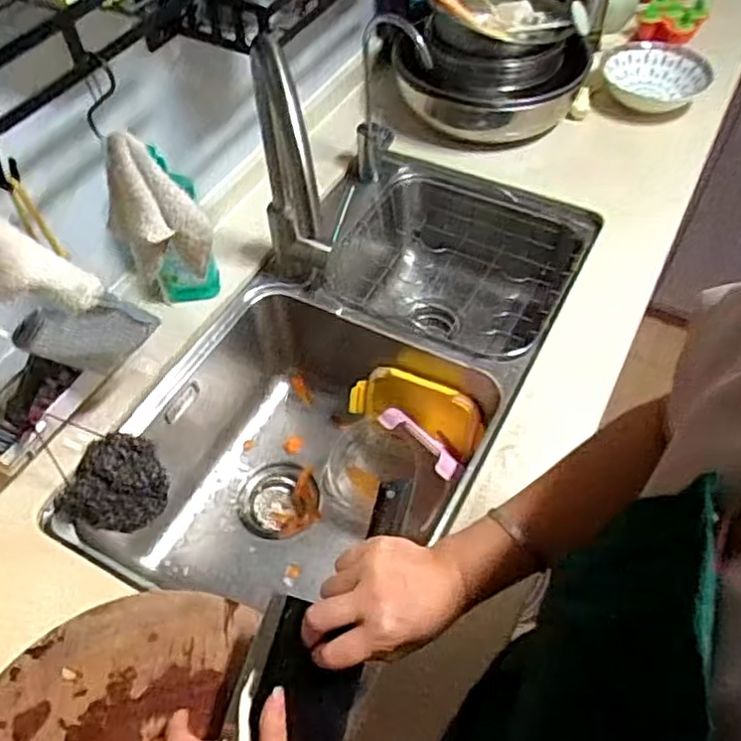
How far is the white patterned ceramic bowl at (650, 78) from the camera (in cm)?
109.7
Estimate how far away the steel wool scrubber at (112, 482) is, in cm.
74.2
